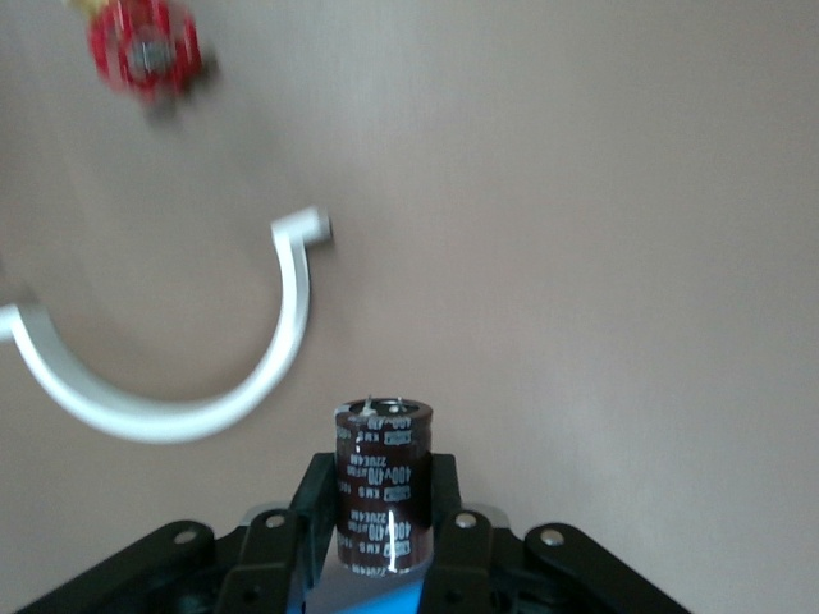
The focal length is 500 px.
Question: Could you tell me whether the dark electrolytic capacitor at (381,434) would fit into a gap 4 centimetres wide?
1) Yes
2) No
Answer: 1

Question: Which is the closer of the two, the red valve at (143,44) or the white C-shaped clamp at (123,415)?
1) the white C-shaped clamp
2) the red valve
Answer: 2

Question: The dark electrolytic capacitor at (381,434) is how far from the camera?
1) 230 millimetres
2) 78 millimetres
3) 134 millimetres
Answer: 3

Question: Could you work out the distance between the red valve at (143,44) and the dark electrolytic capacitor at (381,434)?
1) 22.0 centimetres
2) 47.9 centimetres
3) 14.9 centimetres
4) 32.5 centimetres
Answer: 1

